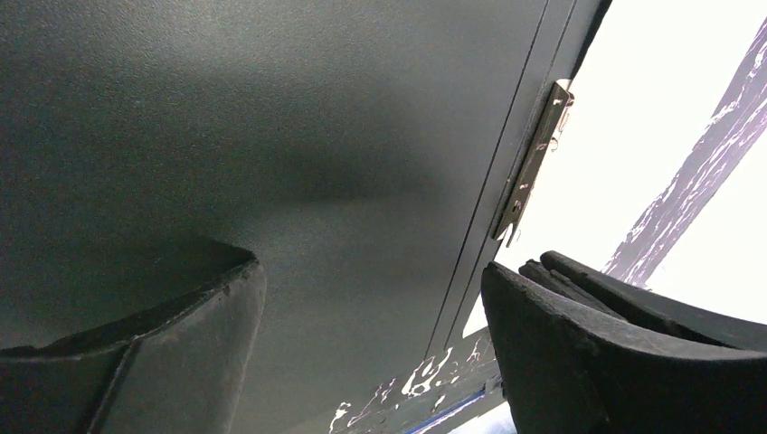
Question: Should you shift left or right to be lined up with the metal clip located at column 560, row 101? Return JSON.
Answer: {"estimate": "right"}

Question: The metal clip located at column 560, row 101 — how far ahead of the fingertips along the approach axis? Measure in cm. Round it. Return JSON.
Answer: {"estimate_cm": 9}

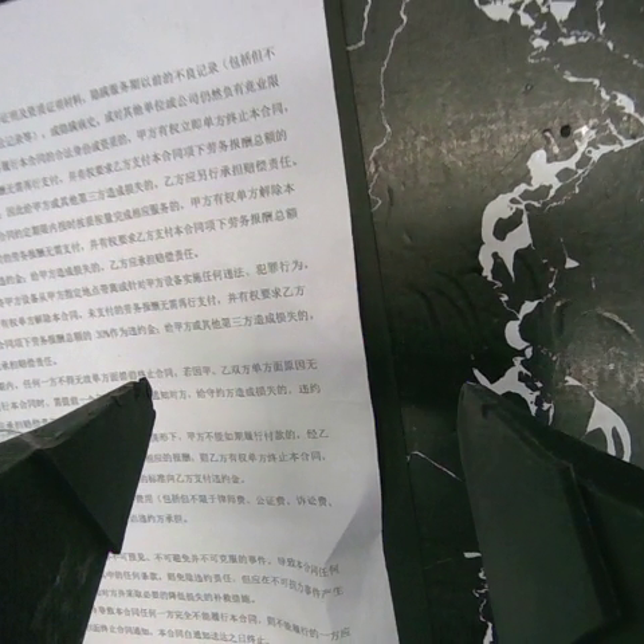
Question: Should you shift left or right to be lined up with the sheet located at column 98, row 173? Return JSON.
Answer: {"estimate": "left"}

Question: The sheet located at column 98, row 173 — how far ahead of the fingertips along the approach axis? Measure in cm. Round it. Return JSON.
Answer: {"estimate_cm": 10}

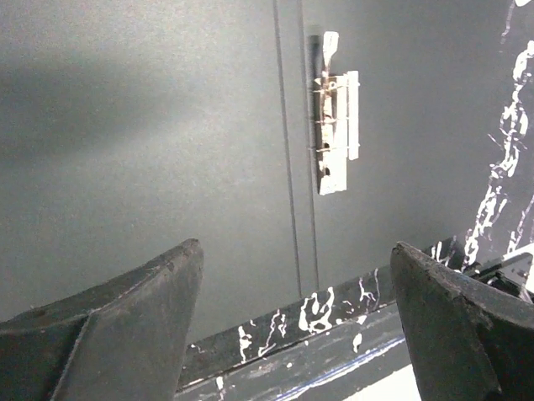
Question: Should you shift left or right to be lined up with the metal clip located at column 335, row 89? Return JSON.
Answer: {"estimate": "right"}

Question: The metal clip located at column 335, row 89 — how far ahead of the fingertips along the approach axis? Measure in cm. Round it. Return JSON.
Answer: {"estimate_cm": 17}

